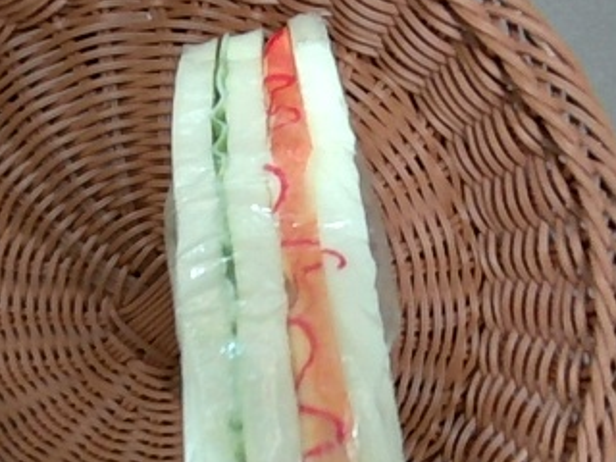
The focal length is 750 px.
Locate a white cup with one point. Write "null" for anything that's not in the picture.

null

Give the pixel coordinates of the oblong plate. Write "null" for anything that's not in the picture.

null

How far away from the viewer does the sandwich at (283, 310) sit? Write "null" for anything that's not in the picture.

roughly 0.169 metres

What's the distance from my viewpoint to the spot at (95, 131)?

roughly 0.259 metres

